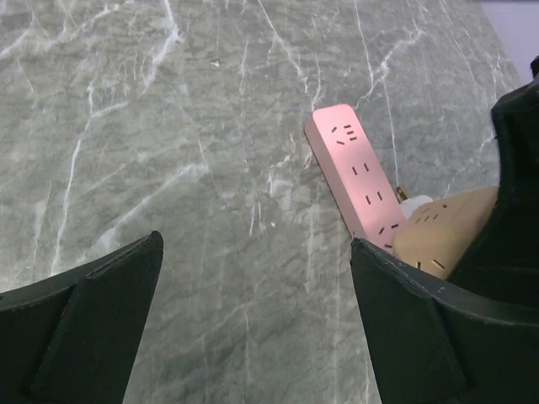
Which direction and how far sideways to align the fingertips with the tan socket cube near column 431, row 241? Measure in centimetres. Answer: 10.2 cm right.
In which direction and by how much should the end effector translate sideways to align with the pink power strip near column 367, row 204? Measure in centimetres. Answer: 8.9 cm right.
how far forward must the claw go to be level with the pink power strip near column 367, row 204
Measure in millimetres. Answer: 98 mm.
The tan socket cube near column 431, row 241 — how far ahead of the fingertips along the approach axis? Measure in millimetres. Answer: 25 mm.
